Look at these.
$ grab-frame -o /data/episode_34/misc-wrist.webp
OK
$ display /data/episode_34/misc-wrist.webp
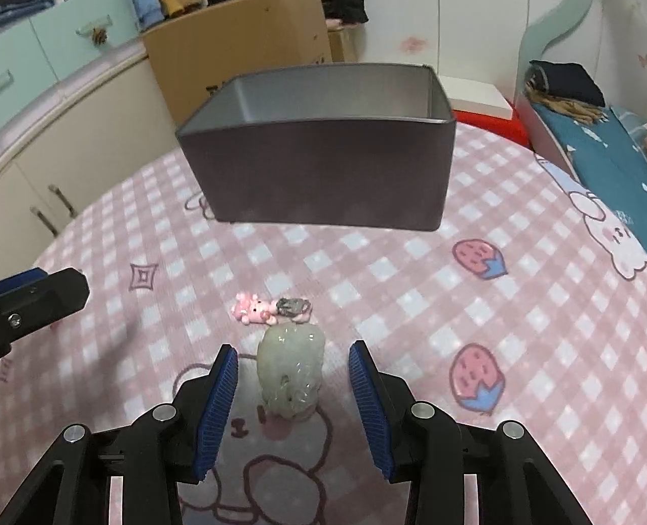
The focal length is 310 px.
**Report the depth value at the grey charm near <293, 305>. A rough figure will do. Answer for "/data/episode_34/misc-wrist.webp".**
about 14 cm

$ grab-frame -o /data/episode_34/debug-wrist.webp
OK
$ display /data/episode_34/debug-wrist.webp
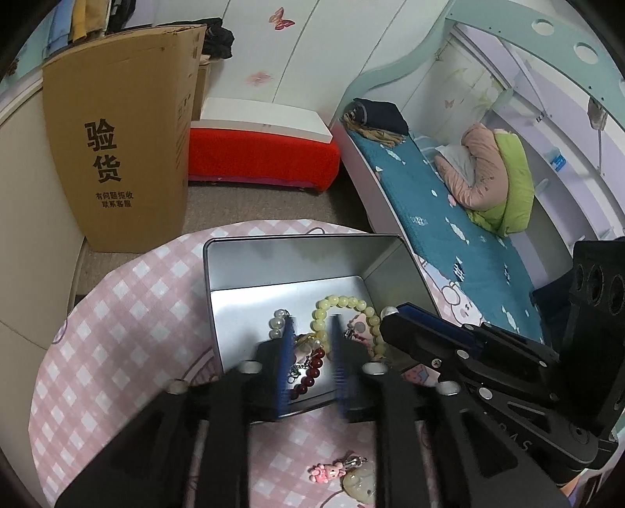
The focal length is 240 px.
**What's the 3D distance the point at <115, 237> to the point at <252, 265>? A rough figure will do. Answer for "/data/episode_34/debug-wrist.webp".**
about 93 cm

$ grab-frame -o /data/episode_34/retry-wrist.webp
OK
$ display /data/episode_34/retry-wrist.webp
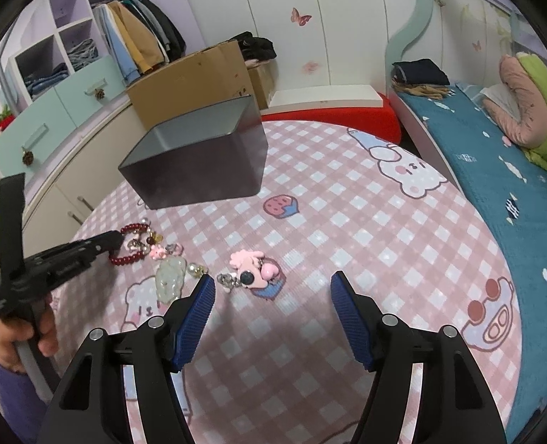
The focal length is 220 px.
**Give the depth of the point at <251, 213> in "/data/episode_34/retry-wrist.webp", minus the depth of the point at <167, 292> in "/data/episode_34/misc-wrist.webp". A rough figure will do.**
3 cm

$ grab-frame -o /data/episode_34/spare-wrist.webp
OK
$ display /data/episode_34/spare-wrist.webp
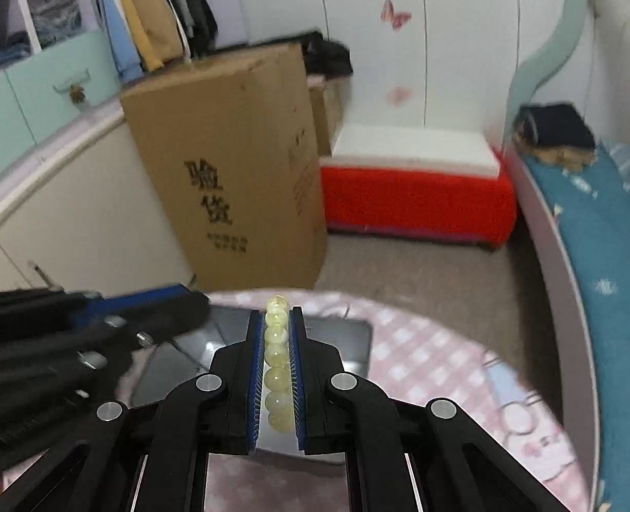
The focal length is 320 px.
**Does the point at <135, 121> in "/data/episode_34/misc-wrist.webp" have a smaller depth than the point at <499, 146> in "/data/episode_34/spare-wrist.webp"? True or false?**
true

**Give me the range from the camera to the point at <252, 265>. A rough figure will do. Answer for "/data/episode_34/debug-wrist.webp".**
about 15 cm

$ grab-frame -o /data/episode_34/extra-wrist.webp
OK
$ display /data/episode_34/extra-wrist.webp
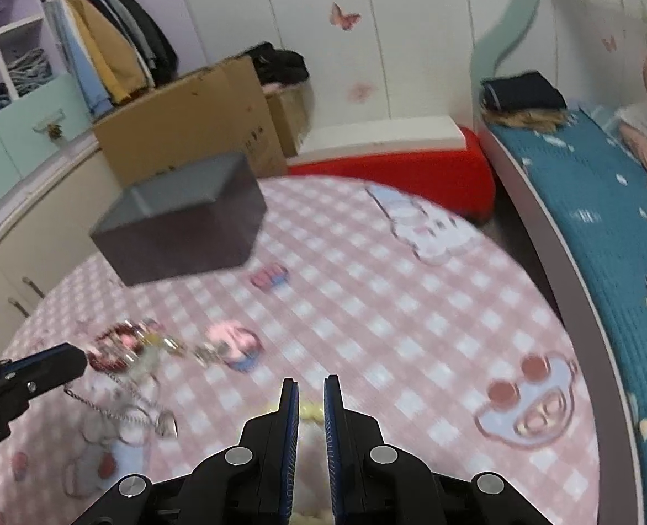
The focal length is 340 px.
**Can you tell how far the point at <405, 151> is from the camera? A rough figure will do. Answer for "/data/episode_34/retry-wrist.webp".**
about 20 cm

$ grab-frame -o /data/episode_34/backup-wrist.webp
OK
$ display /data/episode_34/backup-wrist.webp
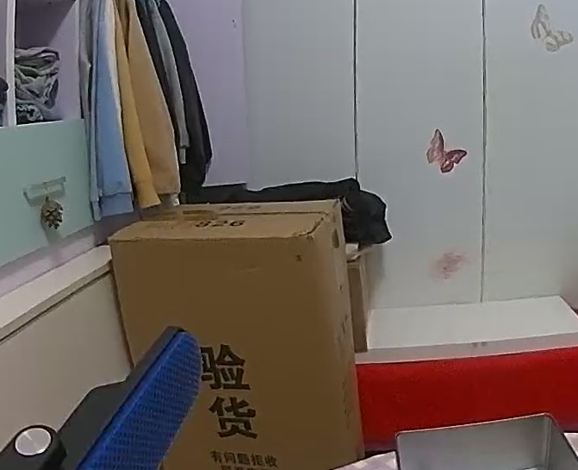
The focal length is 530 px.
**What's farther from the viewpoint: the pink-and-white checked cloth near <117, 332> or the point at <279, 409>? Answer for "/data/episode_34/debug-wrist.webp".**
the pink-and-white checked cloth near <117, 332>

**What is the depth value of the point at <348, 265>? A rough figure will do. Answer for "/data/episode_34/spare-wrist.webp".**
about 129 cm

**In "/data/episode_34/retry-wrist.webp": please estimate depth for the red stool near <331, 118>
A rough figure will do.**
about 106 cm

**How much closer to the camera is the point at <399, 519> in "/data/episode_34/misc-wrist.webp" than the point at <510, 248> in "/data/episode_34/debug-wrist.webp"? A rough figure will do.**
116 cm

